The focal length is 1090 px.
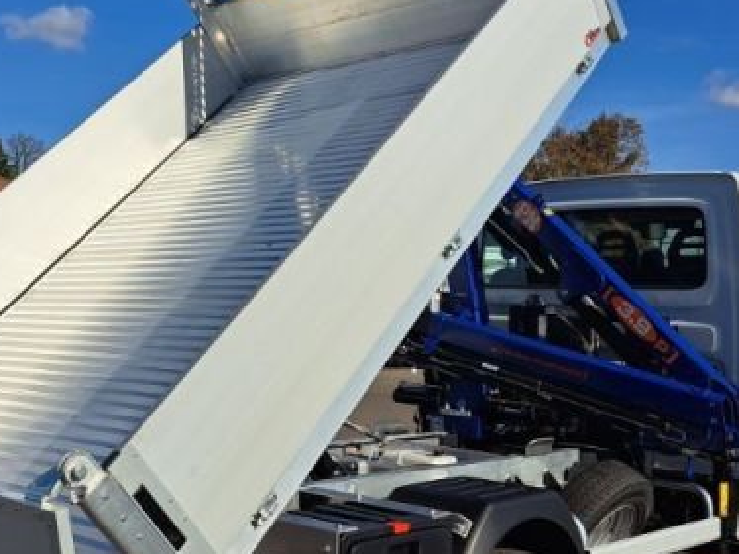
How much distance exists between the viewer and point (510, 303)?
662cm

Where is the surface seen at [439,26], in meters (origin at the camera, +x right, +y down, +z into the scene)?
(0.30, -1.10, 4.78)

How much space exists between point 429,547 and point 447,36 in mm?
2307

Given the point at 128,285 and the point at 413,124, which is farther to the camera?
the point at 128,285

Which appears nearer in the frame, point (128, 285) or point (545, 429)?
point (128, 285)

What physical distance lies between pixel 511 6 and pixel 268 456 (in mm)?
1798

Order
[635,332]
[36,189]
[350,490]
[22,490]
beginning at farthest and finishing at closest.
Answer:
[635,332] > [36,189] > [350,490] > [22,490]

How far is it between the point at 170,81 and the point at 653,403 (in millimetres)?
2858

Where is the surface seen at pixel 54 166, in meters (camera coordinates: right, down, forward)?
(-1.37, -0.48, 4.67)

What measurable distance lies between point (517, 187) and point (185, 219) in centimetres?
166

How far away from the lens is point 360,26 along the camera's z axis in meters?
5.04

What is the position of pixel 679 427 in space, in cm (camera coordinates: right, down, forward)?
(157, 77, 558)

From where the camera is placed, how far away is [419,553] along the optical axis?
344 cm

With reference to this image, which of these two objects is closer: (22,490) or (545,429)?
(22,490)

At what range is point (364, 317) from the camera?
3180 millimetres

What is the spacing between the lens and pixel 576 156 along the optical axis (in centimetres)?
4477

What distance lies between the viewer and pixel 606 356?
238 inches

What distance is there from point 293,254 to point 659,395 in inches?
122

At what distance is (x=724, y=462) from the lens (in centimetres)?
567

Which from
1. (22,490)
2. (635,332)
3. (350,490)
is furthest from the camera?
(635,332)

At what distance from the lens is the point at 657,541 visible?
500 cm

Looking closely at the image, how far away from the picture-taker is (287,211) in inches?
161

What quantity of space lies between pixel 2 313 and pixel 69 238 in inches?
18.3
